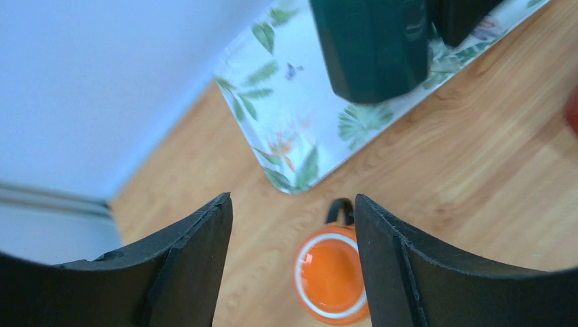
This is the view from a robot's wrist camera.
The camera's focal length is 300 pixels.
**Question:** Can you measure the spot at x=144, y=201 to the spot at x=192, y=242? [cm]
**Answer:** 50.9

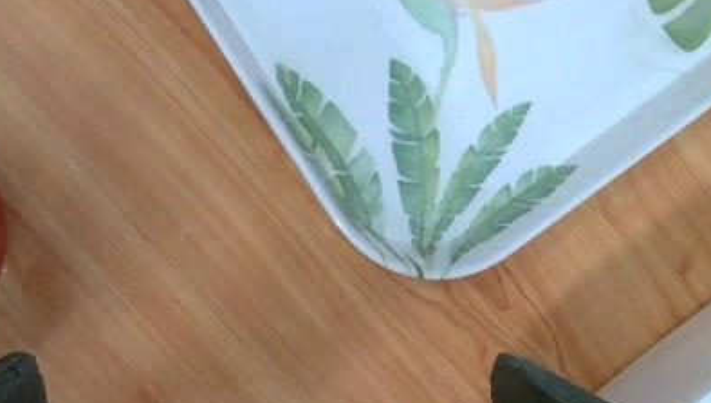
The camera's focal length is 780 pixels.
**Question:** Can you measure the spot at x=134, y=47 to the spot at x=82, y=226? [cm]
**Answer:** 6.1

